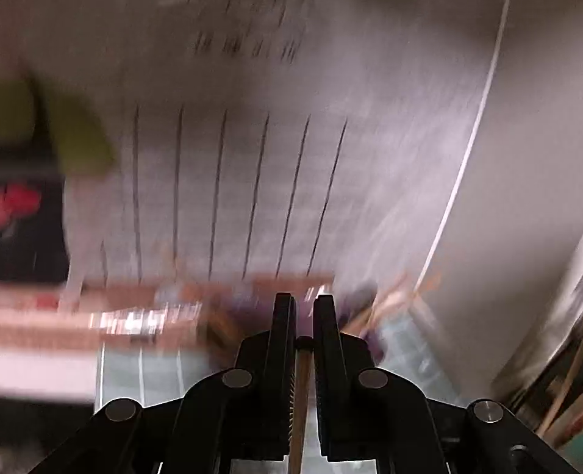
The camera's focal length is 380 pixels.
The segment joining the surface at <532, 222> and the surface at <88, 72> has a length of 458 millimetres.
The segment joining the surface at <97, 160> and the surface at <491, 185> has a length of 429 millimetres.
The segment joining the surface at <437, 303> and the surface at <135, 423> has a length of 502 millimetres.
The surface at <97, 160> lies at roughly 310 millimetres from the camera.
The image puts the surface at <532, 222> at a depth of 345 millimetres.
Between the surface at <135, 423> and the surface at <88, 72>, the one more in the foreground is the surface at <135, 423>.
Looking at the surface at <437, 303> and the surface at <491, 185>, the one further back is the surface at <437, 303>.
